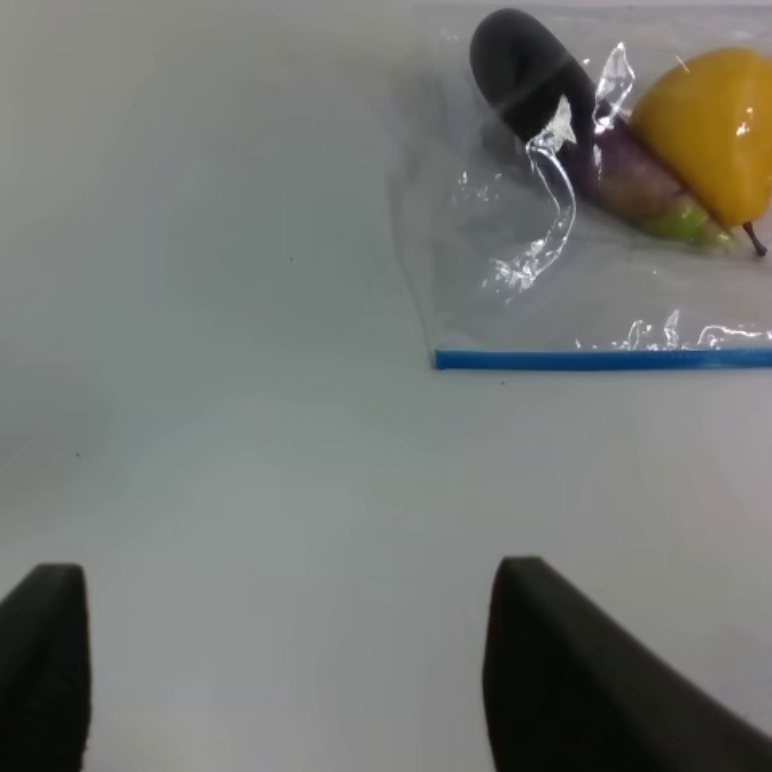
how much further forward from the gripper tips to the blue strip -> Looks like 30.2 cm.
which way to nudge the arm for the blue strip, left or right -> Pretty sure it's right.
